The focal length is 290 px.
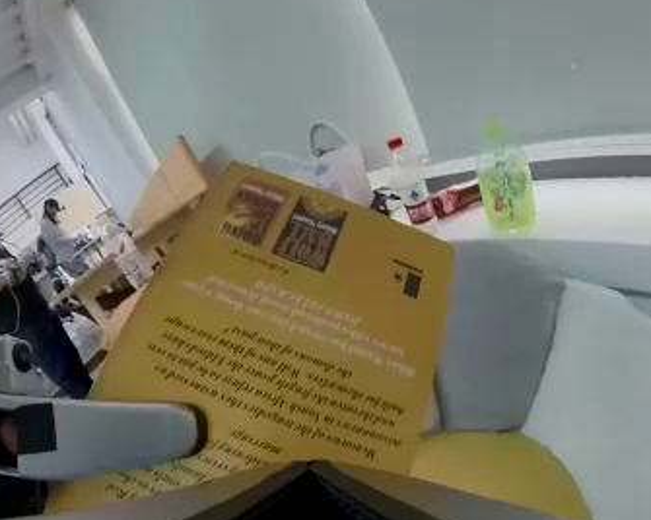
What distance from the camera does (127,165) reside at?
1.88 meters

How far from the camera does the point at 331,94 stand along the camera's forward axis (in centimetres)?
92.9

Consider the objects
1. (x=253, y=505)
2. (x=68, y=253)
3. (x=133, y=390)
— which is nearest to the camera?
(x=253, y=505)

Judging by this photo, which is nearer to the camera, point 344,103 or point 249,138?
point 344,103

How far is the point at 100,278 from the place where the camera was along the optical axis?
3.217ft

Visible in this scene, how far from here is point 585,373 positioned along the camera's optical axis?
0.31 metres

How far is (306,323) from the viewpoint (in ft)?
0.46

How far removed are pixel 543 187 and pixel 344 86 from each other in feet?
2.09

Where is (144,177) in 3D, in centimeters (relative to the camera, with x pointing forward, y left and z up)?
(181.3, 120.5, 59.3)

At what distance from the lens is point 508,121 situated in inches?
22.68

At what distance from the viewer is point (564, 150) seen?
0.58 m

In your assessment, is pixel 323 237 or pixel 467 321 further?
pixel 467 321

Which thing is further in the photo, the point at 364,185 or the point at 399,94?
the point at 364,185

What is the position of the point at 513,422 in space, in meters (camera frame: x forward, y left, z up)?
(0.368, -0.301, -0.244)

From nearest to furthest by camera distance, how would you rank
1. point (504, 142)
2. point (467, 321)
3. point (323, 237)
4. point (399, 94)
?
point (323, 237)
point (467, 321)
point (504, 142)
point (399, 94)

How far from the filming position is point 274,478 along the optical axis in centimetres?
8.1

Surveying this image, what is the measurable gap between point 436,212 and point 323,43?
619 millimetres

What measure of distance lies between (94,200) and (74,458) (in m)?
4.68

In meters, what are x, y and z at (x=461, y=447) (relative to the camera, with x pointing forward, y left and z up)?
(0.373, -0.216, -0.284)

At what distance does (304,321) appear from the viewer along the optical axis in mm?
141

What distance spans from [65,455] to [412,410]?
15.5 cm

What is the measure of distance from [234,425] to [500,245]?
0.48 meters

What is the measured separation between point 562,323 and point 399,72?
2.139 feet
